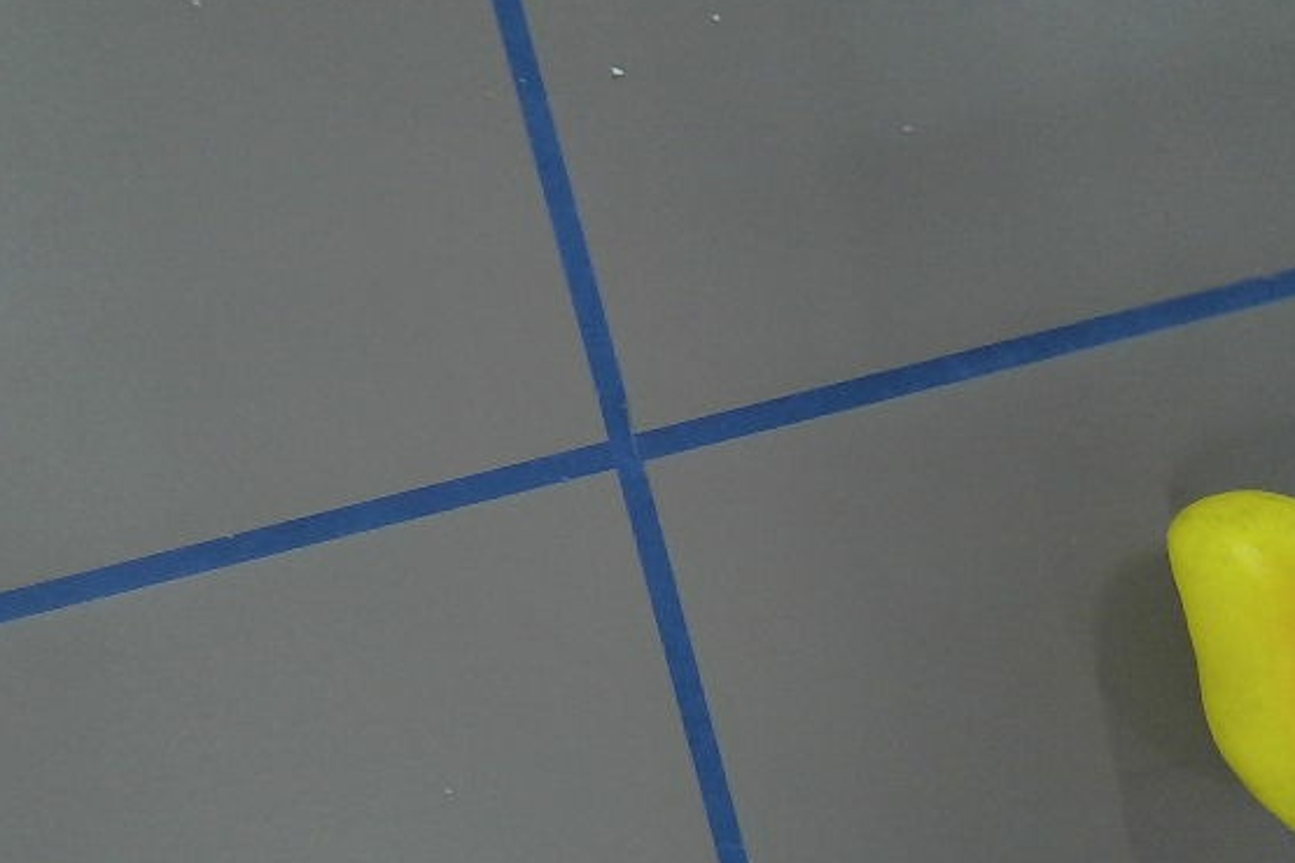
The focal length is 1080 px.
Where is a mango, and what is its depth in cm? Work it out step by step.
Location: (1291, 668)
Edge pixels: (1270, 493), (1270, 812)
Size in pixels = 812 - 493 = 319 px
Real size ≈ 10.7 cm
Depth = focal length × real size / size in pixels = 1080 × 10.7 / 319 = 36.2 cm
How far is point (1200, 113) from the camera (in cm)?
39.5
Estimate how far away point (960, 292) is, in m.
0.39
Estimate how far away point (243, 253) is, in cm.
38.7
